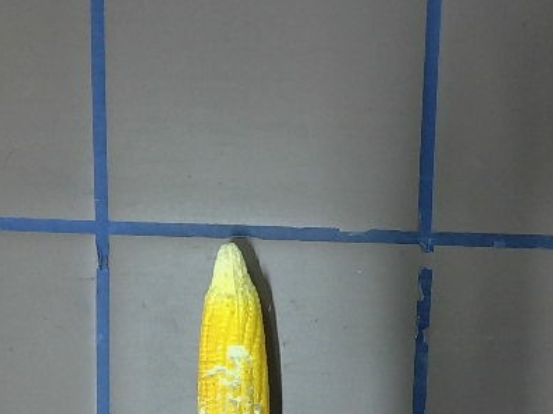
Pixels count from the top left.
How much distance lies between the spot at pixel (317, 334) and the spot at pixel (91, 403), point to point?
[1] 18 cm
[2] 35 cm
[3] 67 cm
[1]
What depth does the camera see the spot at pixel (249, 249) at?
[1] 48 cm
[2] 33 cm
[1]
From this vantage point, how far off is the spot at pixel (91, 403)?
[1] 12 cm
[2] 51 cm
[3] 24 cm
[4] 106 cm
[2]
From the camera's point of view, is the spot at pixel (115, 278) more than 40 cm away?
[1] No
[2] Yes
[2]
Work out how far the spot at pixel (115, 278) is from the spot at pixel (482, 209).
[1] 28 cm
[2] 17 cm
[1]
